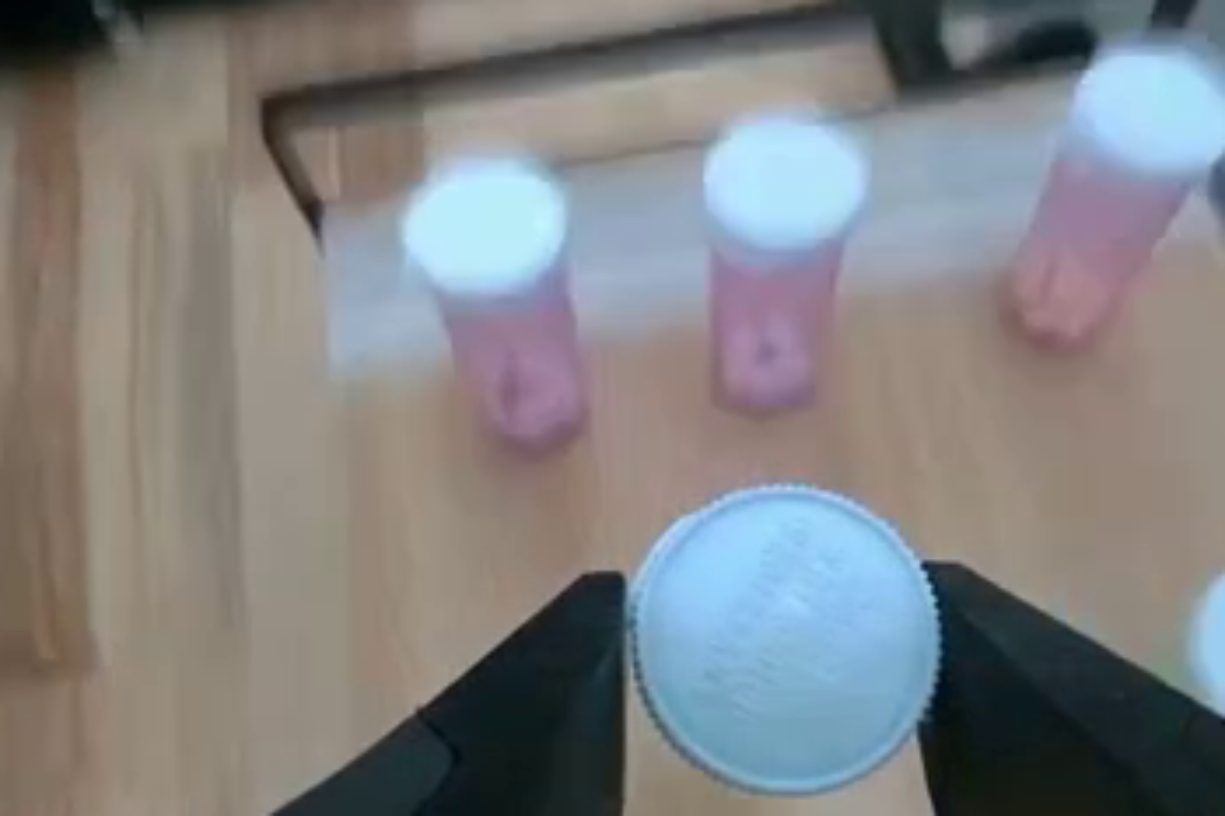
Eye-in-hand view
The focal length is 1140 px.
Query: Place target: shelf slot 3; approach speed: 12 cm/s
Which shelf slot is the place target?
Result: Shelf slot 3
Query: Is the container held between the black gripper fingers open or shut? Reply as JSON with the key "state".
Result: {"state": "shut"}
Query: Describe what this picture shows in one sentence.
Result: A black gripper holds a white-capped container above a wooden surface, with several pinkish, white-capped bottles standing nearby.
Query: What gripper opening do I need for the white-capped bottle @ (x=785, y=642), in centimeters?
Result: Looks like 2.5 cm.
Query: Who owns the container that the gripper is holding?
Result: Can't tell from the photo.
